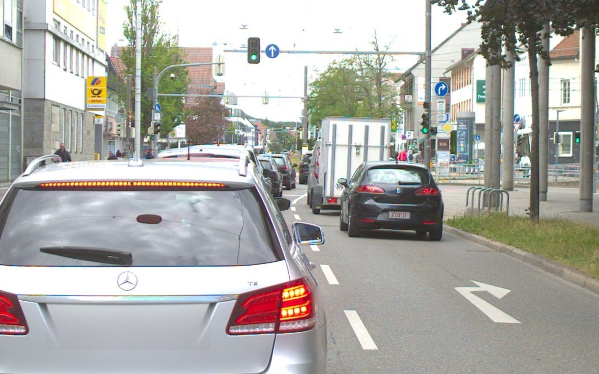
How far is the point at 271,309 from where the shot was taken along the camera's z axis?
6.81 meters

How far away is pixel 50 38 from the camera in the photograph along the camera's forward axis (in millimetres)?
64847

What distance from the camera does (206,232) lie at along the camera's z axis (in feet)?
22.3

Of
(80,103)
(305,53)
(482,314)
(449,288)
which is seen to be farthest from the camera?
(80,103)

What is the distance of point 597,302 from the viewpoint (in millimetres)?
17573

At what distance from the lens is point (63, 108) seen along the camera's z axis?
66.2m

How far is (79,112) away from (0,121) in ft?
50.6

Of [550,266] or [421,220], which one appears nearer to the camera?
[550,266]

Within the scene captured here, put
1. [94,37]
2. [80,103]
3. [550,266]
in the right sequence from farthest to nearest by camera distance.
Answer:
[94,37] → [80,103] → [550,266]

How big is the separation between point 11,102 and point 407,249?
35.4 meters

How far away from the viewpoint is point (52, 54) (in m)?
64.9

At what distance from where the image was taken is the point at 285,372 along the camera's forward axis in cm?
682

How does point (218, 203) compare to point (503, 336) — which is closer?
point (218, 203)

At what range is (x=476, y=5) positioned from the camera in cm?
3170

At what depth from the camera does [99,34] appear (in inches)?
3083

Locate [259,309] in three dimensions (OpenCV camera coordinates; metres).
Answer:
(-0.17, 0.53, 6.79)

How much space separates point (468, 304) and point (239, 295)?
33.2 ft

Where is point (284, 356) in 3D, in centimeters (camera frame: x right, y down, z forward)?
(-7, 74, 682)

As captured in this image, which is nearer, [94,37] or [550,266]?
[550,266]

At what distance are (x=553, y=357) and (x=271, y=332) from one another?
6046 mm

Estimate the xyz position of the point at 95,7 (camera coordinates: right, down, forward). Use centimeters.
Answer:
(-1027, -901, 7844)

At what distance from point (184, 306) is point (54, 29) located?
59.2 meters

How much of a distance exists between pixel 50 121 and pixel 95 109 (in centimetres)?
1331
